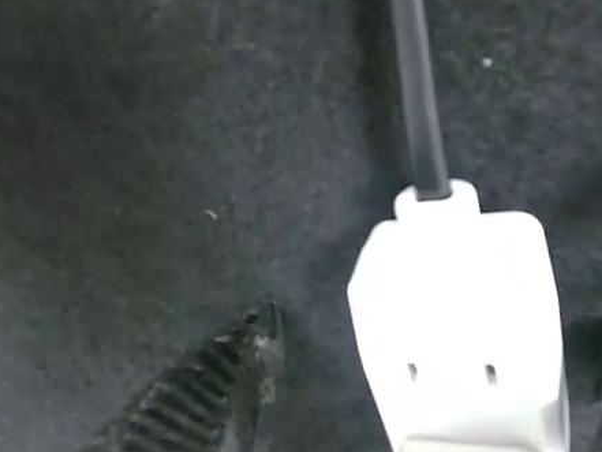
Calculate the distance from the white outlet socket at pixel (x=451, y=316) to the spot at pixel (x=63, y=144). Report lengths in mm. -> Best guess: 70mm.
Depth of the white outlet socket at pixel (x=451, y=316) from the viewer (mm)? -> That's 96mm.
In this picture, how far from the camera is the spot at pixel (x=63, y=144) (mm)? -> Maybe 107mm.
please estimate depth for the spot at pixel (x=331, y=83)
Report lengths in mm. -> Depth: 94mm.
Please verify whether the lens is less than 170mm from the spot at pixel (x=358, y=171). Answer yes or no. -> yes
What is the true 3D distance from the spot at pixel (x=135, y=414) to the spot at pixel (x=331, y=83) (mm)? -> Roughly 58mm.
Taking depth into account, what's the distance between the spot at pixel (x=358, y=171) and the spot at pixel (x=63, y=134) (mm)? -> ~50mm
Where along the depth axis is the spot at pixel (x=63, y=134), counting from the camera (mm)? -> About 106mm from the camera.
